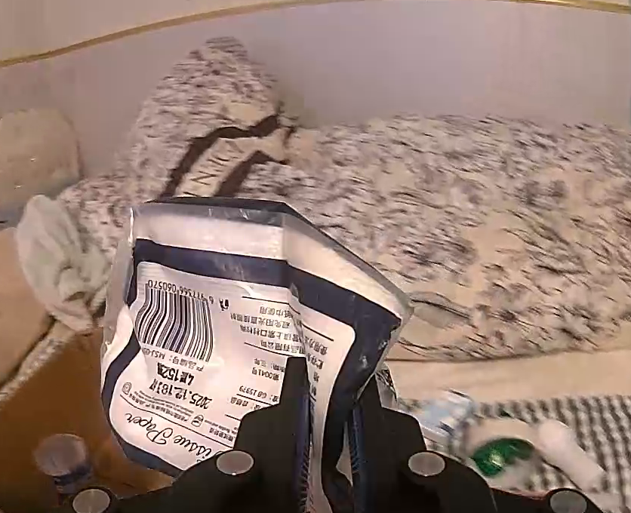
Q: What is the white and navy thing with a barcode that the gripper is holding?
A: A pack of tissue paper
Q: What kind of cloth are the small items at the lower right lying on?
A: A black and white checked cloth
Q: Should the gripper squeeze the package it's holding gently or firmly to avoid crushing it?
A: Gently
Q: Ranking the spot at (x=62, y=464) and the spot at pixel (x=327, y=57) by distance from the camera, which comes out farther?
A: the spot at pixel (x=327, y=57)
